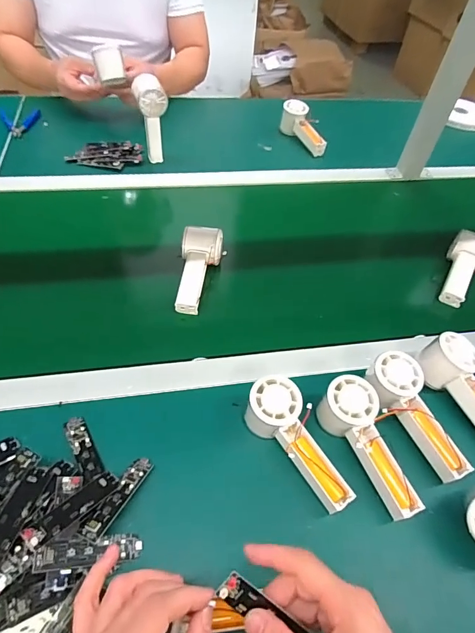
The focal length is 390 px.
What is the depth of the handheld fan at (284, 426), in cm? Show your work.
Edge pixels: (258, 379), (330, 514)
Real size ~ 16.8 cm
Apparent size = sqrt((330 - 258)**2 + (514 - 379)**2) = 153 px
Depth = focal length * real size / apparent size = 390 * 16.8 / 153 = 42.8 cm
